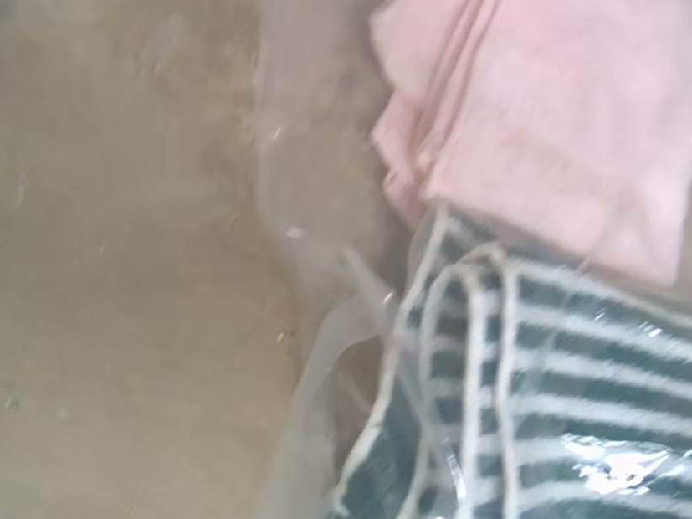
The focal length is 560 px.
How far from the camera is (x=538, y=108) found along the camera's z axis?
0.270 meters

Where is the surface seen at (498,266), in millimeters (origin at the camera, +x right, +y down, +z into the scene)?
(58, 3, 207)

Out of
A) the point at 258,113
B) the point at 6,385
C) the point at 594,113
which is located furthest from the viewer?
the point at 594,113

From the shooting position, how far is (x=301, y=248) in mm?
244

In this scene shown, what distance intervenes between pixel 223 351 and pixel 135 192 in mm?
65

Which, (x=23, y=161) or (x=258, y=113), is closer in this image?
(x=23, y=161)

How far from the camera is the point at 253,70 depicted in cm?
25.7

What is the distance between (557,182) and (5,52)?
0.227 metres

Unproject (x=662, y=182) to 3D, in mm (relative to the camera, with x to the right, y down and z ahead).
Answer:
(166, -38, 283)

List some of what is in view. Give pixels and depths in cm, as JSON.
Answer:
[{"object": "striped towel", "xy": [587, 464], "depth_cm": 20.3}]

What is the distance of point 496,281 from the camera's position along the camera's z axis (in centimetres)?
20.5

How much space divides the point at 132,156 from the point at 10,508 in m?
0.123

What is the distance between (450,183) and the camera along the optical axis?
25.1 cm

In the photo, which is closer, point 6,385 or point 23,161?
point 6,385

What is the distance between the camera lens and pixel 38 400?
0.655 ft

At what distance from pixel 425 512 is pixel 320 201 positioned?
129mm

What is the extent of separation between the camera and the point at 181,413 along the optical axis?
0.212 meters

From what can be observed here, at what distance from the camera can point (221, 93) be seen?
0.250m
